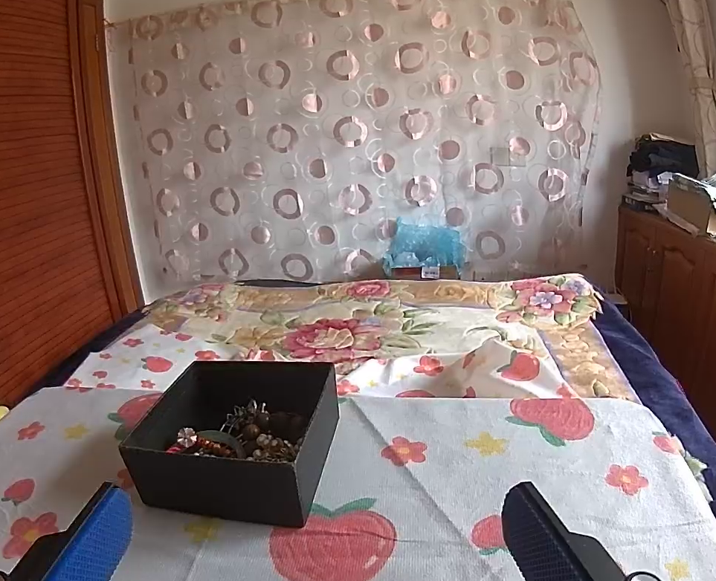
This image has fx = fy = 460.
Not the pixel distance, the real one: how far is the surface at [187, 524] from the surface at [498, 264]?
My estimate is 2.03 metres.

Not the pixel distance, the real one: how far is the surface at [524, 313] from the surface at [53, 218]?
My estimate is 1.35 metres.

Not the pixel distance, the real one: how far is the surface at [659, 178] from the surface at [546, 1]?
My estimate is 0.95 metres.

